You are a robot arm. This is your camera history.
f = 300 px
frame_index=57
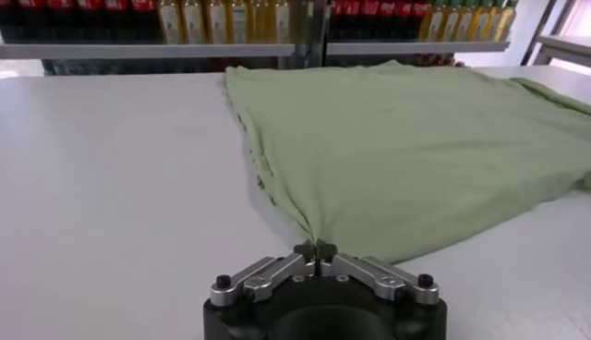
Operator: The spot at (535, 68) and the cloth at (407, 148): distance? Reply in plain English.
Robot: Close to 24.6 inches.
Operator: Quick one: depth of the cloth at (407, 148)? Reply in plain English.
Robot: 14.6 inches or so.
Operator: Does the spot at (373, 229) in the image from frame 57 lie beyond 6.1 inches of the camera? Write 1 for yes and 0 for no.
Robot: 1
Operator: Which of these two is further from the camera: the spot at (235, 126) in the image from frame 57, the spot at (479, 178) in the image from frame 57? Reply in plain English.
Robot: It's the spot at (235, 126) in the image from frame 57.
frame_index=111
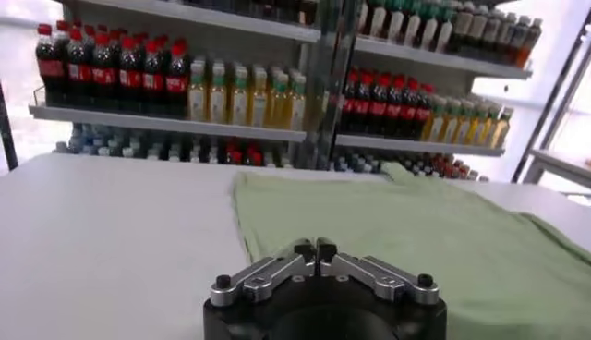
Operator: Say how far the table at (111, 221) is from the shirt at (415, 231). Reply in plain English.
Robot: My estimate is 17.8 inches.
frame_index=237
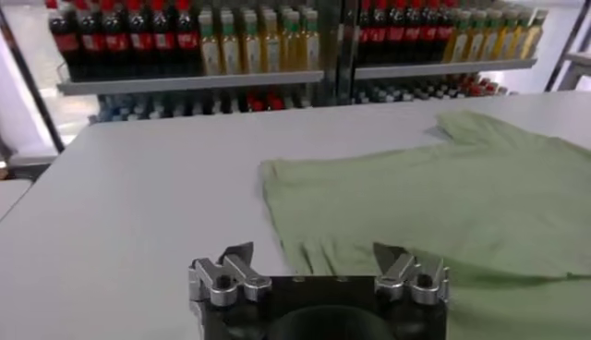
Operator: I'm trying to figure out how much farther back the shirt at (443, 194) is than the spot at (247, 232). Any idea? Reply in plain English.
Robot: Approximately 2.4 inches.
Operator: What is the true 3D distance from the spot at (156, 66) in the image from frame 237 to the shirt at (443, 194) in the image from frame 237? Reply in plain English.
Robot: It comes to 38.9 inches.
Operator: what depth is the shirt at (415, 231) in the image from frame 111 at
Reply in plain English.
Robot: I'd estimate 19.5 inches.
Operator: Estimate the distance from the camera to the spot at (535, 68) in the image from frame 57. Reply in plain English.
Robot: About 29.1 inches.
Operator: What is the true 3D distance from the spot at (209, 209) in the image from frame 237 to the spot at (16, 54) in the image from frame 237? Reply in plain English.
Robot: 34.7 inches or so.
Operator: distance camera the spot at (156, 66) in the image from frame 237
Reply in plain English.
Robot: Around 40.2 inches.
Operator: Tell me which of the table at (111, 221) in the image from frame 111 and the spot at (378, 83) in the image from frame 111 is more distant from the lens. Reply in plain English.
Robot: It would be the spot at (378, 83) in the image from frame 111.
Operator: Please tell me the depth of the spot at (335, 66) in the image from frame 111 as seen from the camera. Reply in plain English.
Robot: I'd say 39.4 inches.
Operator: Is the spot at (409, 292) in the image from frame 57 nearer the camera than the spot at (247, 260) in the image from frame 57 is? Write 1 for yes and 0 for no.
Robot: 1
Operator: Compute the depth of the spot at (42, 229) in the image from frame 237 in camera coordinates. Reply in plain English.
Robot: Approximately 13.9 inches.
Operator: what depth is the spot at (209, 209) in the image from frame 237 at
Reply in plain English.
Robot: Looks like 15.3 inches.
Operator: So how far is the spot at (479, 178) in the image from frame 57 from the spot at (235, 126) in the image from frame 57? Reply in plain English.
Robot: It comes to 11.7 inches.
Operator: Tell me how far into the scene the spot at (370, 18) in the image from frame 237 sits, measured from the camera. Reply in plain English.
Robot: The camera is 43.4 inches from the spot at (370, 18) in the image from frame 237.
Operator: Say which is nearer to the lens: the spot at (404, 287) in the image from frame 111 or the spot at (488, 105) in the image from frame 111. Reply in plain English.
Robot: The spot at (404, 287) in the image from frame 111 is closest.
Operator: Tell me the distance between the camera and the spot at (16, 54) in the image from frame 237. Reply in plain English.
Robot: Approximately 32.8 inches.
